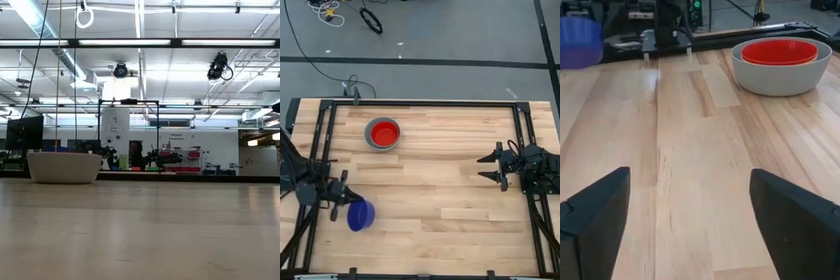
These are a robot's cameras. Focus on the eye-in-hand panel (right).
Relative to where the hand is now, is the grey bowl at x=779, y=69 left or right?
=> right
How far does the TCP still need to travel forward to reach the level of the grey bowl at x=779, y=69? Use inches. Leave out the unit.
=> 12.8
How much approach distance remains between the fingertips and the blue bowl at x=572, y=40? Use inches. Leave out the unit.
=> 14.5
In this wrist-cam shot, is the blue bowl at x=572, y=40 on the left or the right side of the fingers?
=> left
